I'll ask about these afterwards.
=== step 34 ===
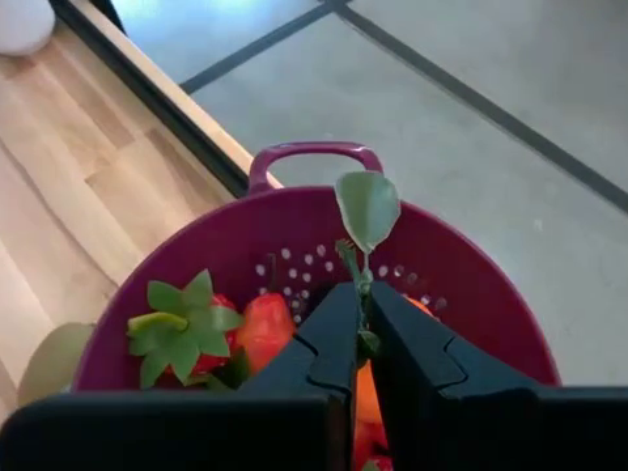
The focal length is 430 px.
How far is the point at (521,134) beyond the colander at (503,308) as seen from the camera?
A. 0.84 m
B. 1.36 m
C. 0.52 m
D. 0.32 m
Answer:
B.
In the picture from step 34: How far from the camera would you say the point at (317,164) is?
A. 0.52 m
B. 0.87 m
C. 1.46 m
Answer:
C.
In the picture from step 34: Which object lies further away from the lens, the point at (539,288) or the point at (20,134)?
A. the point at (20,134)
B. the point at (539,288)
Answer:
B.
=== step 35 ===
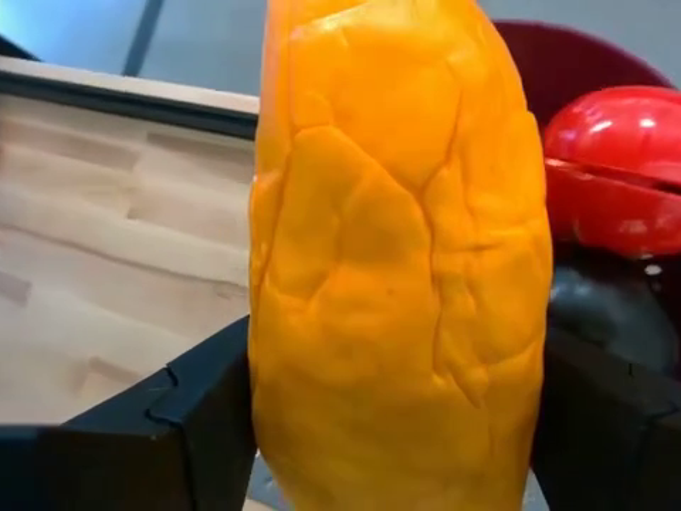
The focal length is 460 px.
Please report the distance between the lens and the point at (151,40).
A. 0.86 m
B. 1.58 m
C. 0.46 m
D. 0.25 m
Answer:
B.
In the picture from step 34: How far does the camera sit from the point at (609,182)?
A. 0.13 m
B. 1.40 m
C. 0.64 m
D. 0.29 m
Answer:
B.
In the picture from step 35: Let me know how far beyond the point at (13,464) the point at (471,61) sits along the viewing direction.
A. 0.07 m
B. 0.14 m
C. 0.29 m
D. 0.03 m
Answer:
D.
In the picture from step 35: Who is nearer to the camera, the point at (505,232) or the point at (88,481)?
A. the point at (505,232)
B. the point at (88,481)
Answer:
B.
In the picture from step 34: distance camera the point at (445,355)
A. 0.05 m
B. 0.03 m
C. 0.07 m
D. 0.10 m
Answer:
C.
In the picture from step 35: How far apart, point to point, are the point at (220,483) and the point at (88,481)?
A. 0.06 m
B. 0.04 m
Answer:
B.
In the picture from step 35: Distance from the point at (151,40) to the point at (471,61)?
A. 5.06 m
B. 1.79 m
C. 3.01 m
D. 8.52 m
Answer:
B.
